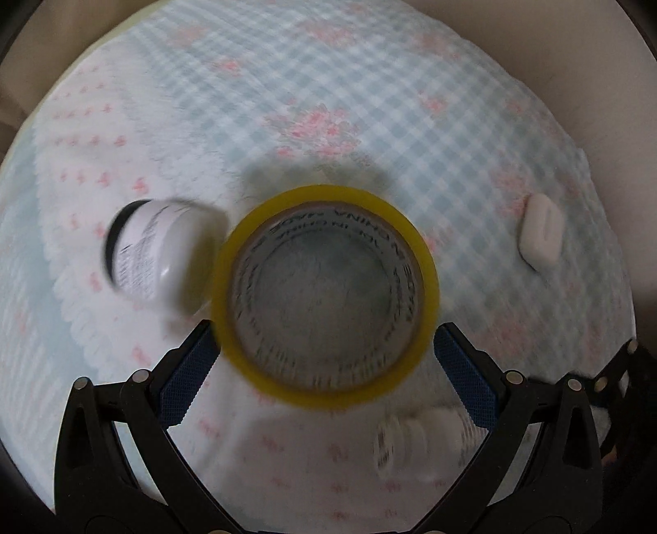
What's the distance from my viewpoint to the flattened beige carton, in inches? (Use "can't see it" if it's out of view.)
can't see it
Give the depth of the spot at pixel 174,169 relative to the camera. (in inches)
Roughly 5.2 in.
I'd like the distance from the camera to the yellow tape roll located at 326,293. (in inches)
(Use "can't see it" if it's out of view.)
Roughly 5.1 in.
How far apart, point to point, are the spot at pixel 464,351 and the black lid located at 120,240, in inches? (Use "can't see it" if it's out of view.)
Roughly 5.9 in.
